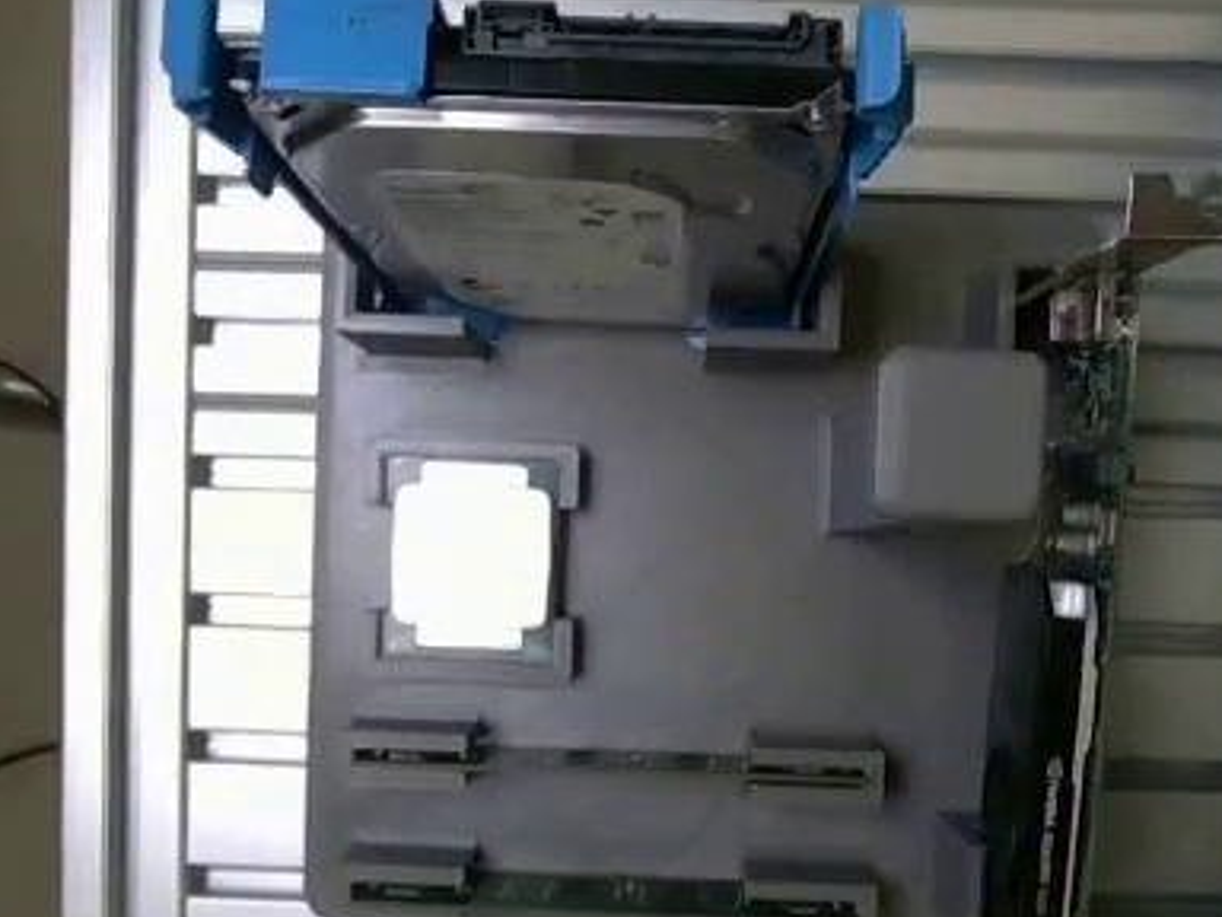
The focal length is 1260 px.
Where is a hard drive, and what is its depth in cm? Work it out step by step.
Position in the image: (510, 163)
Endpoints: (224, 140), (859, 183)
Span in pixels = sqrt((859 - 224)^2 + (183 - 140)^2) = 636 px
Physical span ≈ 11.1 cm
Depth = focal length * physical span / span in pixels = 1260 * 11.1 / 636 = 22.0 cm
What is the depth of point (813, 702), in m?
0.349
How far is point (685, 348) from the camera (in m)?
0.346
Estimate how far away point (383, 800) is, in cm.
35.3
